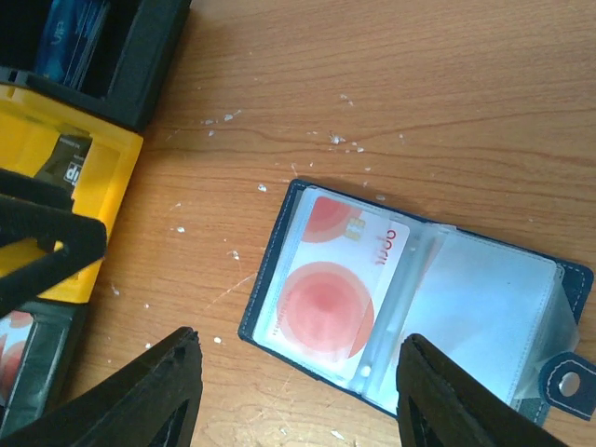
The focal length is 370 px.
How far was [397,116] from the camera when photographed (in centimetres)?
20.9

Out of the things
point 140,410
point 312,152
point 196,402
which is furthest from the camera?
point 312,152

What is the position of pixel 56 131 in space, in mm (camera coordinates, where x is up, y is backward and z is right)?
(76, -306, -205)

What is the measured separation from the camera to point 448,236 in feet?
0.59

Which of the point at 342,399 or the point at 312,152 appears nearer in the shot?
the point at 342,399

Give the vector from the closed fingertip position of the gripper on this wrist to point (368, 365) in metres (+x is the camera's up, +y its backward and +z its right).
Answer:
(-0.041, -0.089, 0.034)

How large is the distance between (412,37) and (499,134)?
77 mm

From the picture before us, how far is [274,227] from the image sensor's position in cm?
22.4

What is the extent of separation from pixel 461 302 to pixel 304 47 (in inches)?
7.18

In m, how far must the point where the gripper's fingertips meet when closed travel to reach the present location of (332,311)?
0.10

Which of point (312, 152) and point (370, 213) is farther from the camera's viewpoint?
point (312, 152)

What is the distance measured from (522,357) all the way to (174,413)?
0.15 m

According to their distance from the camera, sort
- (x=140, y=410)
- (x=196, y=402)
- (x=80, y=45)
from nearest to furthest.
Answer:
(x=140, y=410) → (x=196, y=402) → (x=80, y=45)

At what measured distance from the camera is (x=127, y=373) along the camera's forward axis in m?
0.07

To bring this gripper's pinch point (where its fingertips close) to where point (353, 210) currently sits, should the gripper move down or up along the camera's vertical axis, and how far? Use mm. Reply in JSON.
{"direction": "up", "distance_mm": 38}

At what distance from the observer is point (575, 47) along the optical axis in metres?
0.18

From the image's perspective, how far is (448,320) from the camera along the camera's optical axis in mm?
174

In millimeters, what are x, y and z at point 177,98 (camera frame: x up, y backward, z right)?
(93, -274, -91)

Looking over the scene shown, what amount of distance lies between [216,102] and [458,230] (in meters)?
0.18

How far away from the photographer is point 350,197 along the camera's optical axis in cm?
20.2

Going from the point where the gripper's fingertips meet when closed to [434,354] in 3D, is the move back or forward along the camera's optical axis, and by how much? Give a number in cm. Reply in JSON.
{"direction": "back", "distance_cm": 1.8}

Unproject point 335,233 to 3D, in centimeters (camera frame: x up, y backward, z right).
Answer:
(-0.6, -19.9, 2.1)

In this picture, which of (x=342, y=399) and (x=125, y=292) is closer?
(x=342, y=399)

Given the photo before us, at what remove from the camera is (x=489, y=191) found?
18.6 cm

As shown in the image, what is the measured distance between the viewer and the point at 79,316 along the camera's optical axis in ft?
0.80

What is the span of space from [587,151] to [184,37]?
0.893ft
